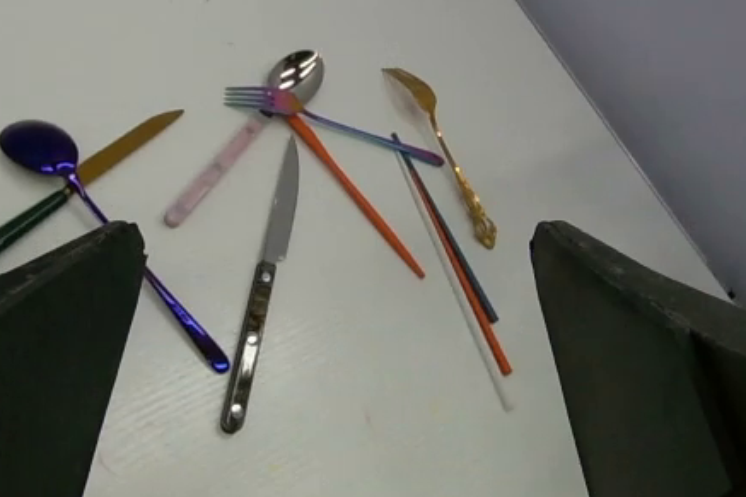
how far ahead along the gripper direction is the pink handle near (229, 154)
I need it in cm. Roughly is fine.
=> Something like 23 cm.
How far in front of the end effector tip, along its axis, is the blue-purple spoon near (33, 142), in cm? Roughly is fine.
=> 19 cm from the fingertips.
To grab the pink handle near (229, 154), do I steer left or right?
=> Pretty sure it's left.
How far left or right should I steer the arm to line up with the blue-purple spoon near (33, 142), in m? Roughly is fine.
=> That's 0.20 m to the left.
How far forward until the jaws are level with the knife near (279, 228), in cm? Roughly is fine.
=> 18 cm along the approach axis.
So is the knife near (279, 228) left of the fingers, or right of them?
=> Left, no doubt.
